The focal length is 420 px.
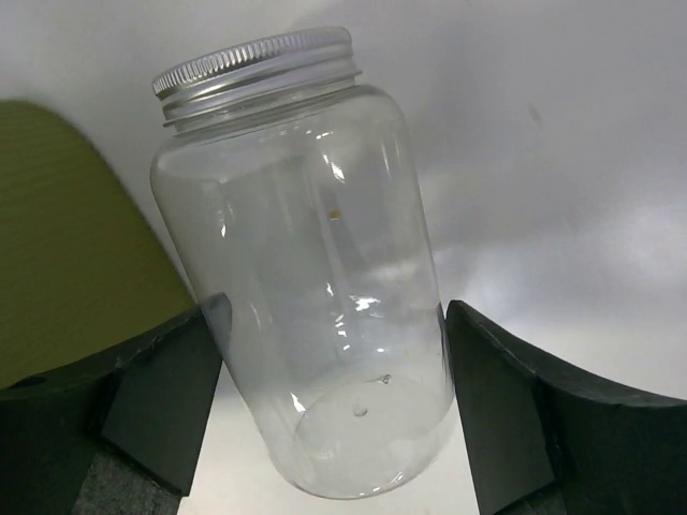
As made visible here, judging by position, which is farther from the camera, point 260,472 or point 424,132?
point 260,472

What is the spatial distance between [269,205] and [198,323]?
4.4 cm

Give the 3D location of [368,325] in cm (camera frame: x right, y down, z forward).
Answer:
(0.4, 2.0, 11.7)

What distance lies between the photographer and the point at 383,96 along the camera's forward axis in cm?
14.1

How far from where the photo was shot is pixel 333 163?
0.101 metres

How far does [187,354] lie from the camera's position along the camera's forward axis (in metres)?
0.110

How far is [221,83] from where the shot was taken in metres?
0.096

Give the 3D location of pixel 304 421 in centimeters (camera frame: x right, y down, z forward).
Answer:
(-1.4, 4.9, 12.4)

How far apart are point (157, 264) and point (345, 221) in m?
0.141

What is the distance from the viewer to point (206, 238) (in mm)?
105

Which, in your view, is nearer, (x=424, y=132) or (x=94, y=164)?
(x=424, y=132)

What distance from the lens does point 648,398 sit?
6.3cm

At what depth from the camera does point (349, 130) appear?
0.328ft

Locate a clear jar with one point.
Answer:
(301, 236)

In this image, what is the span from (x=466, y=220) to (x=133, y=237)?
15.4 centimetres

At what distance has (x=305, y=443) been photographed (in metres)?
0.126

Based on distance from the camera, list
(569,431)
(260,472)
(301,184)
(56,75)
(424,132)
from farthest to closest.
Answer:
(260,472) > (56,75) > (424,132) > (301,184) > (569,431)

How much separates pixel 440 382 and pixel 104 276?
14.7cm
